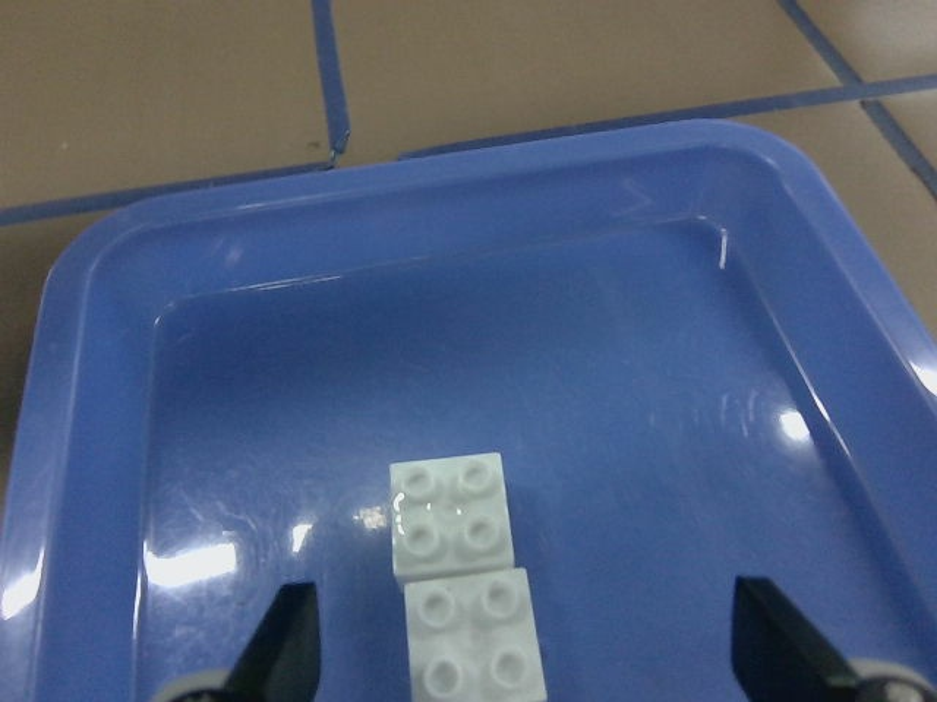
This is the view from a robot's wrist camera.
Would a 0.04 meters advance of the TCP along its approach vector fall short of the blue tray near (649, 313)?
Answer: Yes
Is the gripper pointing at the blue tray tightly enough, meaning within 0.034 meters?
Answer: No
